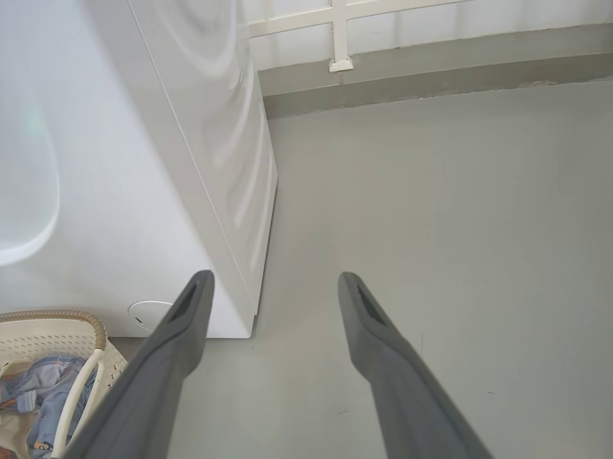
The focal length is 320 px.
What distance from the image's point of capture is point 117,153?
0.720 feet

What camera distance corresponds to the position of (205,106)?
1.016 ft

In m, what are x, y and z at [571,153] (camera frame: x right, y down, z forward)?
(0.494, -0.143, 0.645)

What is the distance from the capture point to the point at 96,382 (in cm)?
30.7

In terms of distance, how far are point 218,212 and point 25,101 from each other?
0.182 meters

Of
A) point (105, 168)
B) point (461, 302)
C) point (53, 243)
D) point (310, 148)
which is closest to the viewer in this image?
point (105, 168)

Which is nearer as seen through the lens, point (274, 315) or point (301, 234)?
point (274, 315)

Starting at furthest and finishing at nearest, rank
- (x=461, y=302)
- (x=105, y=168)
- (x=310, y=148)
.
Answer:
(x=310, y=148) > (x=461, y=302) > (x=105, y=168)

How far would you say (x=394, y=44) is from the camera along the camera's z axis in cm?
100.2

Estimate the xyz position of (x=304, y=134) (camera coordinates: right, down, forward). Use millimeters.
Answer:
(-4, -249, 839)

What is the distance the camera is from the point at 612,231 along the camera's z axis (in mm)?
505

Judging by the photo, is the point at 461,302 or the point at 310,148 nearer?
the point at 461,302

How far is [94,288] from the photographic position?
0.348 m

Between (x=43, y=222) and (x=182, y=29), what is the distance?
23.1 cm

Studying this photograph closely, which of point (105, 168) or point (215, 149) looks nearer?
point (105, 168)

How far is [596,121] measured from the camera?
0.705 metres

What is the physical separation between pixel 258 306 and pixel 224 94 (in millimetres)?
301

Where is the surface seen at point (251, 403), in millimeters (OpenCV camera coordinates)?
(-66, 214, 387)

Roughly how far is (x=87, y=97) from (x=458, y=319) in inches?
18.30

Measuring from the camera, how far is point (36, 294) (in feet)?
1.198

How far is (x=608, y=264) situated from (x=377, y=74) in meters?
0.644

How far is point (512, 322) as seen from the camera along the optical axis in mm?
428

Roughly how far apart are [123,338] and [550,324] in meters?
0.577
